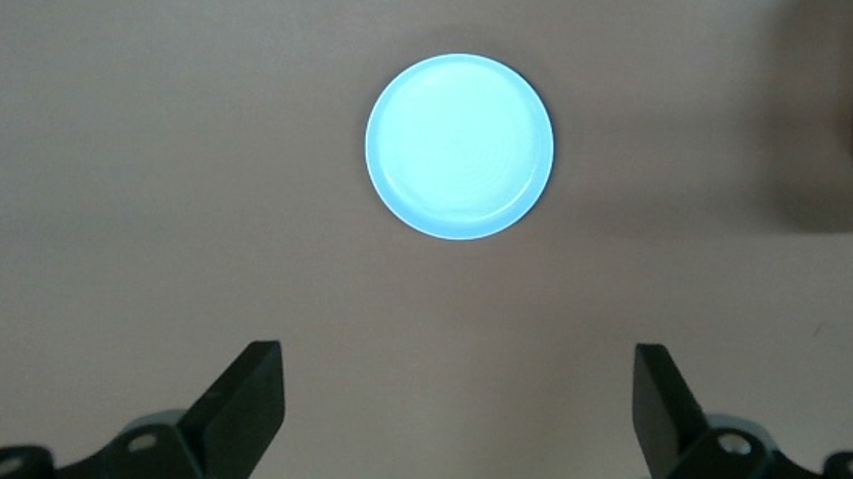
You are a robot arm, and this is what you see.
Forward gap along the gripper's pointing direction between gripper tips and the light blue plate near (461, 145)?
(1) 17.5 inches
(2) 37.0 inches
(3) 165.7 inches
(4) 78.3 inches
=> 1
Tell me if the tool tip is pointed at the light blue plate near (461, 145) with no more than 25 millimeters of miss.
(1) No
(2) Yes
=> 1
